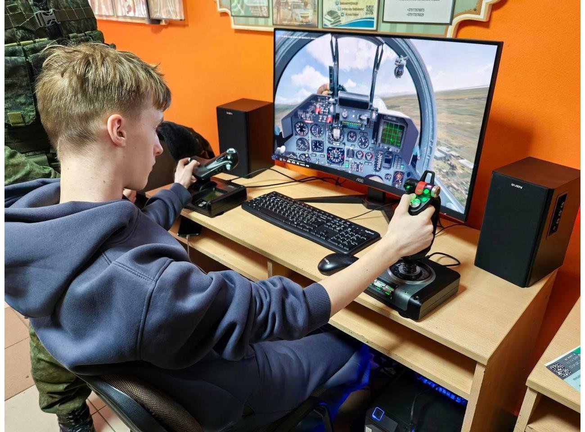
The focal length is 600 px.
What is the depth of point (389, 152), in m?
1.393
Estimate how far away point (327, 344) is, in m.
1.317
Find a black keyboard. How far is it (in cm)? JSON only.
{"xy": [310, 222], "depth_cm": 139.6}
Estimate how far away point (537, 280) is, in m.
1.208
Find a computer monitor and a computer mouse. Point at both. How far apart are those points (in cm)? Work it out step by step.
Computer monitor: pixel (385, 108), depth ≈ 136.4 cm
Computer mouse: pixel (335, 263), depth ≈ 122.8 cm
Gap across the image ≈ 36.1 cm
Depth gap = 136.4 - 122.8 = 13.6 cm
Total distance = sqrt(gap across the image^2 + depth gap^2) = sqrt(36.1^2 + 13.6^2) = 38.6 cm
